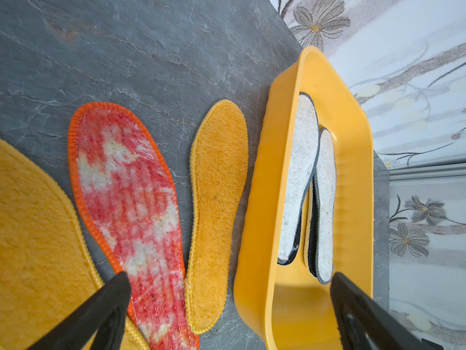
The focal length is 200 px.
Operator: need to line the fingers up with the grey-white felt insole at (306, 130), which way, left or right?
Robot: right
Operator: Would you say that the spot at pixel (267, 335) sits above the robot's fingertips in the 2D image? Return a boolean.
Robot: False
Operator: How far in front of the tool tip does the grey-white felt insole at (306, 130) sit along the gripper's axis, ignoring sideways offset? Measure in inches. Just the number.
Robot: 9.4
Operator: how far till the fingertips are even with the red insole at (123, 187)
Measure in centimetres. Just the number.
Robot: 7.7
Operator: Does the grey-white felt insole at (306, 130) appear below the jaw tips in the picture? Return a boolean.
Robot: False
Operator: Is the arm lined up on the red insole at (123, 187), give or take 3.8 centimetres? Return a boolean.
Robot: False
